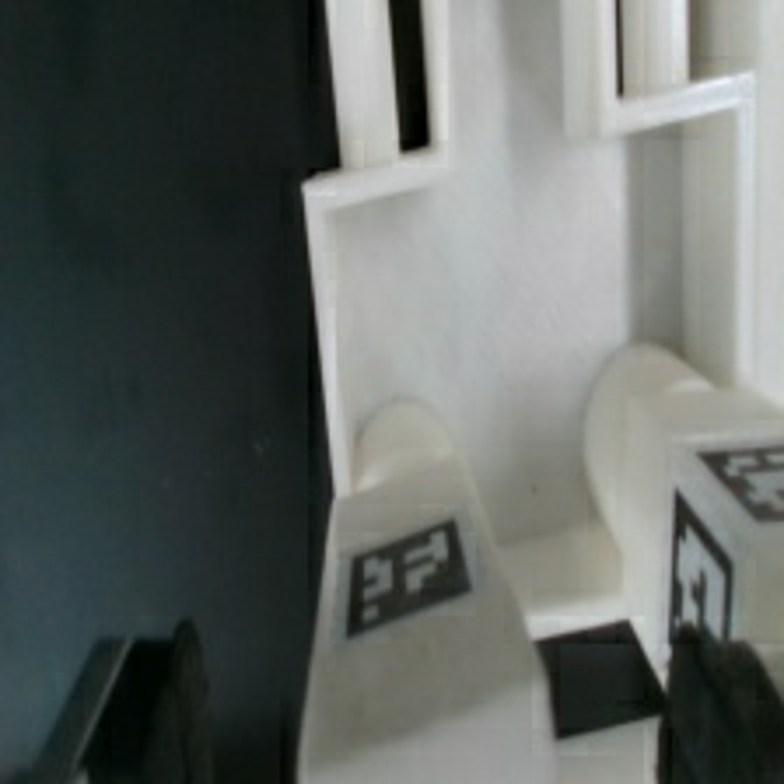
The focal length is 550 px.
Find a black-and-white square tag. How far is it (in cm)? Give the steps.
Location: (421, 568)
Edge pixels: (352, 597), (463, 554)
Size in pixels = √((463 - 352)² + (597 - 554)²) = 119 px
Real size ≈ 1.9 cm
Depth = focal length · real size / size in pixels = 550 · 1.9 / 119 = 8.8 cm
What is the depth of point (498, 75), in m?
0.15
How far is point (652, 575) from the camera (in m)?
0.12
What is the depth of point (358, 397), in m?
0.16
